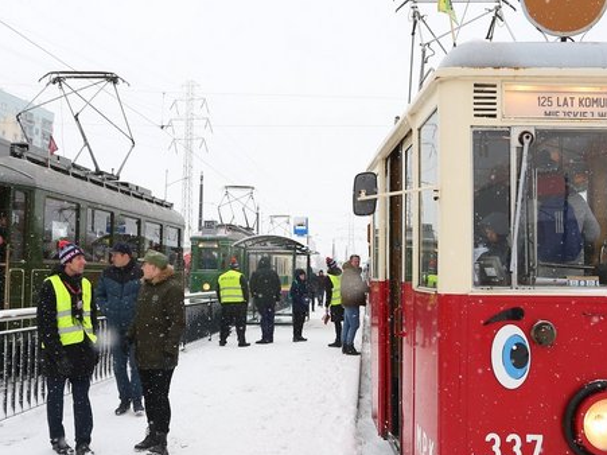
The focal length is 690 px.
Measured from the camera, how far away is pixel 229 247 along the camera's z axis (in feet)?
72.0

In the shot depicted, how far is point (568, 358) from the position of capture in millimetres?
3343

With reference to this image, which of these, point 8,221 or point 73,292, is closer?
point 73,292

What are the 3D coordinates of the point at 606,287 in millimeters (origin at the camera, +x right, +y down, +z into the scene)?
(1533, 303, 3421)

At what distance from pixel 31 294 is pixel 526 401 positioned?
9.19m

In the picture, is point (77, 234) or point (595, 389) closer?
point (595, 389)

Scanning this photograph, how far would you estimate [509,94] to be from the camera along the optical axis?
139 inches

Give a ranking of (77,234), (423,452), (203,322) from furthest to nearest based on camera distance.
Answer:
(203,322) → (77,234) → (423,452)

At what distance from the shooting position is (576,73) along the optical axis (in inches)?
136

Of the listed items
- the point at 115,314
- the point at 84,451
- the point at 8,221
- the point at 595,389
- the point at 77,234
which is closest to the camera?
the point at 595,389

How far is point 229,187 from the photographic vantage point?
35385mm

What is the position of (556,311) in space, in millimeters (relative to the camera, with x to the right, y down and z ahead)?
(1260, 418, 3375)

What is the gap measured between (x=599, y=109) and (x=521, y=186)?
1.86ft

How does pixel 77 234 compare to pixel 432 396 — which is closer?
pixel 432 396

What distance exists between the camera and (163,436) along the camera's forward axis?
19.7 feet

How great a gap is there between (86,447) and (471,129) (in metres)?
4.33

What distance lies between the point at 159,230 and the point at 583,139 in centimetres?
1484

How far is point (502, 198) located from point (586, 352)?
2.82ft

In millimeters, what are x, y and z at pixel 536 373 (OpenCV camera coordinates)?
(1153, 722, 3360)

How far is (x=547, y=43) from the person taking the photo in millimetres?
3580

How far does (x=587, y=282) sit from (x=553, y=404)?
0.64m

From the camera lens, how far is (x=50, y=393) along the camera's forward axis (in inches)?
239

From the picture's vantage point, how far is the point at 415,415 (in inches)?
171
